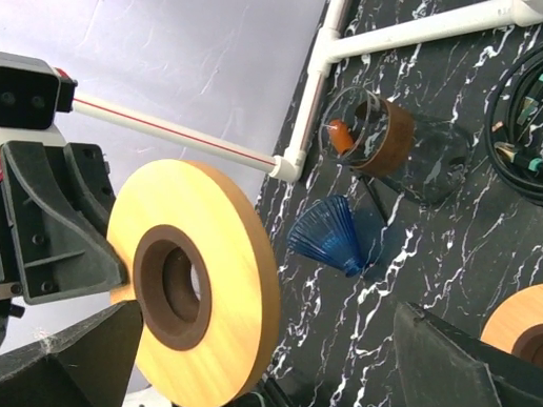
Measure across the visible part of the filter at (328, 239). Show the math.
Real size ≈ 8.1 cm
Opposite edges: (292, 250), (354, 232)
Size in pixels = √((354 - 292)² + (250 - 232)²) = 65 px
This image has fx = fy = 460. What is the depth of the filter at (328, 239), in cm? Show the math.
Depth = focal length × real size / size in pixels = 460 × 8.1 / 65 = 57.3 cm
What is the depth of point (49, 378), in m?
0.092
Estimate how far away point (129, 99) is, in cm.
71.8
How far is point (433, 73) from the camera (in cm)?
51.4
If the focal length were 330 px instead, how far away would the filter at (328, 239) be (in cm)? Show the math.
Depth = focal length × real size / size in pixels = 330 × 8.1 / 65 = 41.1 cm
